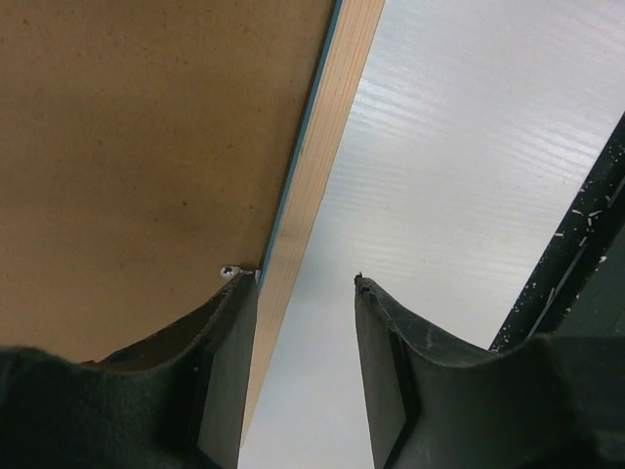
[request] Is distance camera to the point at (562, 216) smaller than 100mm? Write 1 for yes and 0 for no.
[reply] 0
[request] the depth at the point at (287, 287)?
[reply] 186mm
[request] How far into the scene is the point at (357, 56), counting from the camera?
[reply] 146mm
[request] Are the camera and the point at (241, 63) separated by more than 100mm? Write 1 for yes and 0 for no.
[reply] 1
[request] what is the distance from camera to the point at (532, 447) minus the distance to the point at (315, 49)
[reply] -107mm
